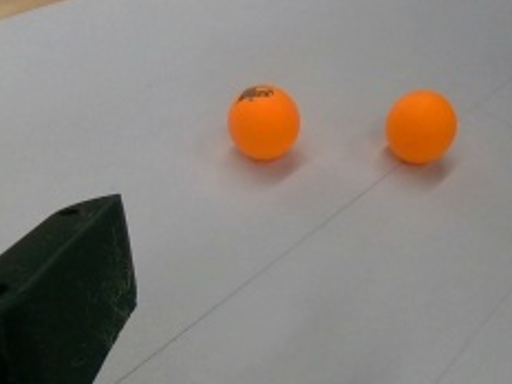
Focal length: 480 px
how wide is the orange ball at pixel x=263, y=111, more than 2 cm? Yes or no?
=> Yes.
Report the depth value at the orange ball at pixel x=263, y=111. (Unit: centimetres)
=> Roughly 24.7 cm.
